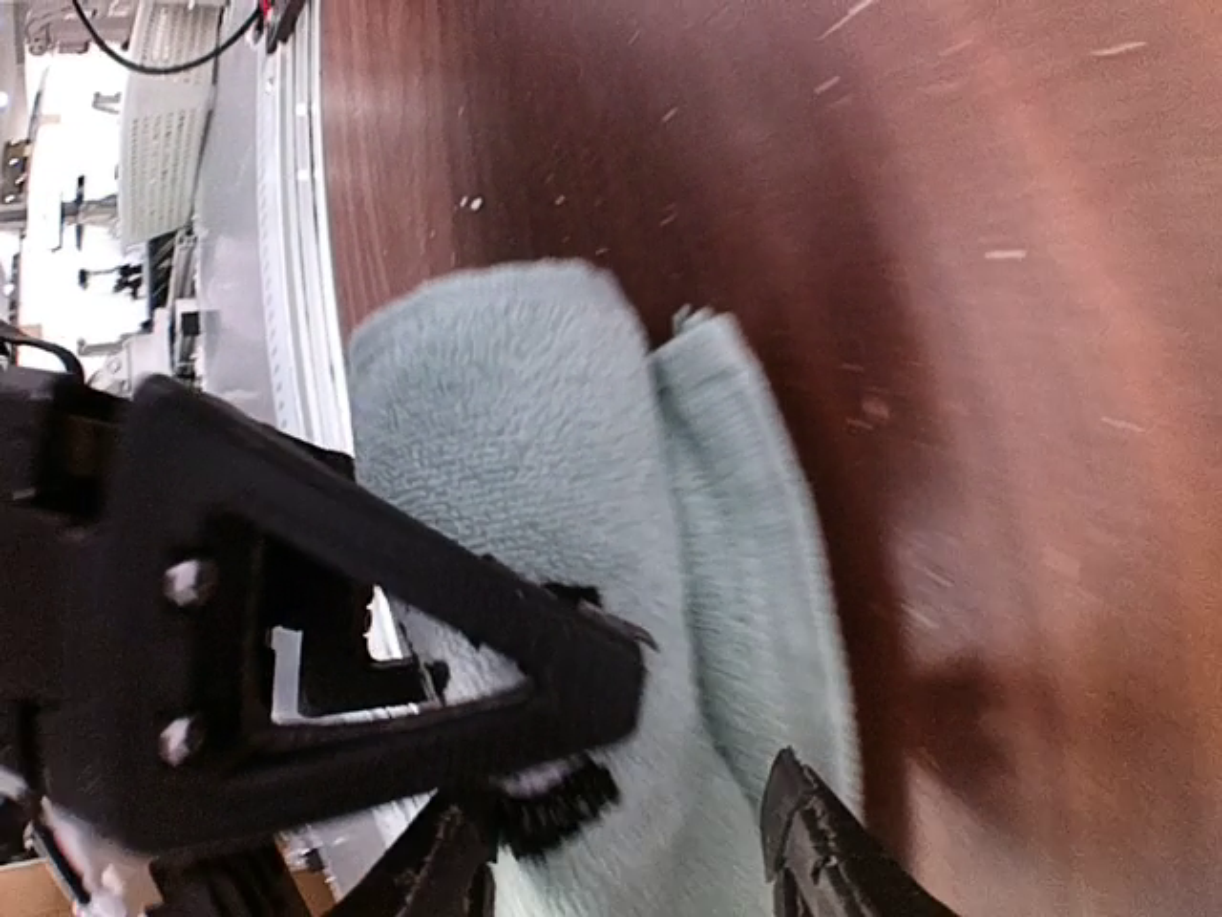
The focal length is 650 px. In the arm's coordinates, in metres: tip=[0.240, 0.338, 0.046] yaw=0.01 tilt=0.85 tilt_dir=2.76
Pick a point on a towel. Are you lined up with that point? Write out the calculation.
Towel: at (520, 421)
Where the gripper would land if lowered straight down: (752, 726)
Error right in the image ~ -0.028 m
Error up in the image ~ 0.058 m
Image right, in the arm's axes = (cos(yaw), sin(yaw)) = (cos(0.01), sin(0.01)) = (1.000, 0.010)
Image up, in the arm's axes = (-sin(yaw), cos(yaw)) = (-0.010, 1.000)
Move = error right * image right + error up * image up = -0.028 * (1.000, 0.010) + 0.058 * (-0.010, 1.000) = (-0.029, 0.058) m
Goal = tip + move = (0.240, 0.338) + (-0.029, 0.058) = (0.211, 0.396) m
Distance to move = sqrt((-0.029)**2 + 0.058**2) = 0.065 m
Lined up (within 0.02 m)? 0.065 >= 0.02, so no
